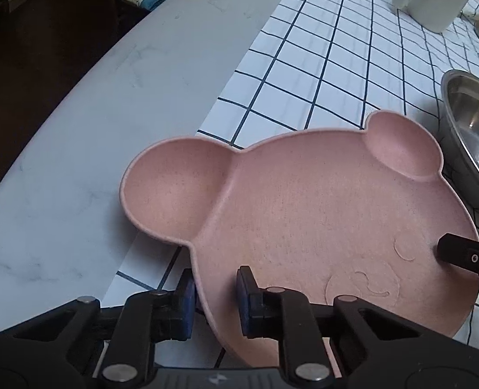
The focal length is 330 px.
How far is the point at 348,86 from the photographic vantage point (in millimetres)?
297

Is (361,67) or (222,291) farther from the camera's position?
(361,67)

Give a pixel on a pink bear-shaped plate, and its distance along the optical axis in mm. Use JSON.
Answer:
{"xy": [309, 212], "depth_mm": 197}

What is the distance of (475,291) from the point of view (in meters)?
0.164

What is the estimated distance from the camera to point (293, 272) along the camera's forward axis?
17.8cm

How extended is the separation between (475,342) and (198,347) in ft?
0.732

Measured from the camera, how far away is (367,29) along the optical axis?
36.7 cm

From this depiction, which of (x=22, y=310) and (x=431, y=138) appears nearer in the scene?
(x=22, y=310)

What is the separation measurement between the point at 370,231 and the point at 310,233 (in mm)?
44

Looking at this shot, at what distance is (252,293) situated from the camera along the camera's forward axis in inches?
4.46

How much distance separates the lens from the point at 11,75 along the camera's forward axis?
43.33 inches

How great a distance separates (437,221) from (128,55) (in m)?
0.282

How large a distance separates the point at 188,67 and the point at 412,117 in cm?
22.5

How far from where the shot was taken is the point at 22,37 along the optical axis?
122.2cm

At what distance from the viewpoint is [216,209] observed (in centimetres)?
18.0

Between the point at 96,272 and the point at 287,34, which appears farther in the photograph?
the point at 287,34

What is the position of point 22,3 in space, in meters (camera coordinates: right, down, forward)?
(-1.240, -1.128, 1.363)

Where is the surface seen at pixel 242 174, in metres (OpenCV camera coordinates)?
(0.002, -0.012, 0.191)
